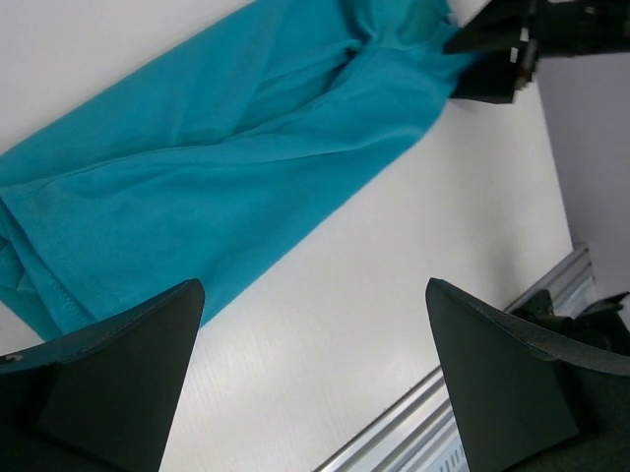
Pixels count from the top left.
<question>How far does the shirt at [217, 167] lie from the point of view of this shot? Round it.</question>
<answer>approx. 31 centimeters</answer>
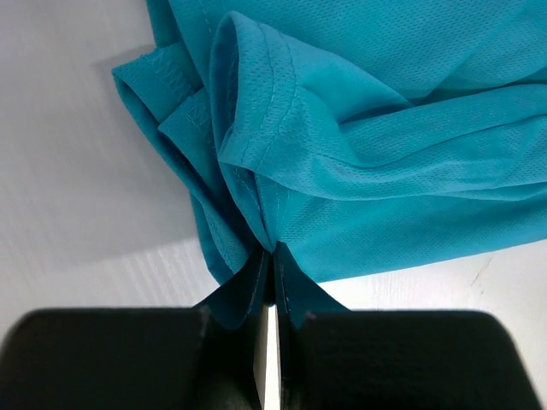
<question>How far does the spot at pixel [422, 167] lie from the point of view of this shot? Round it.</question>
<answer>approx. 13 centimeters</answer>
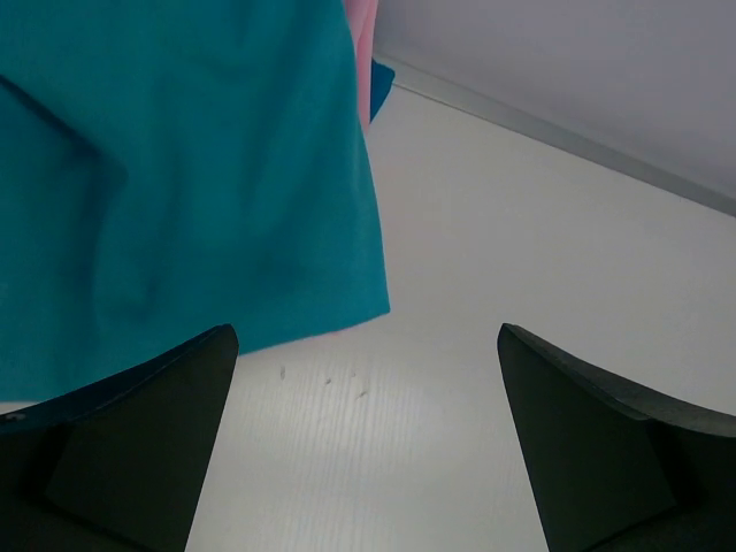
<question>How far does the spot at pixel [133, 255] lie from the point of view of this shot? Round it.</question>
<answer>approx. 21 centimeters</answer>
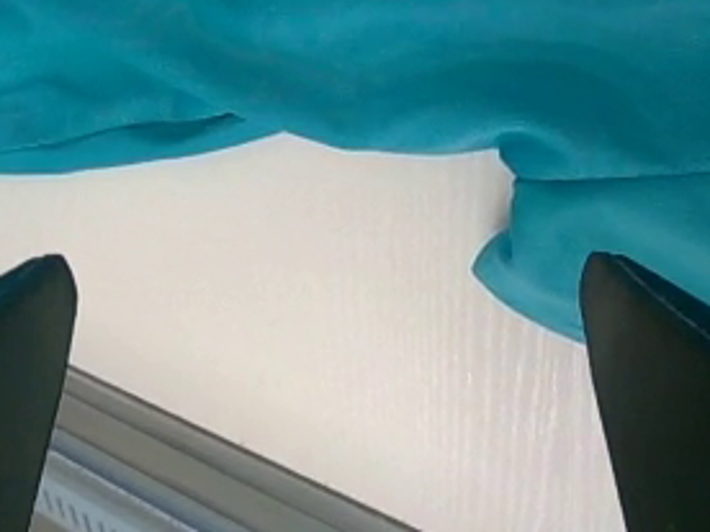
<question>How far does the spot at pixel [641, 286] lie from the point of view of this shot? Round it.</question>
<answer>approx. 13 centimeters</answer>
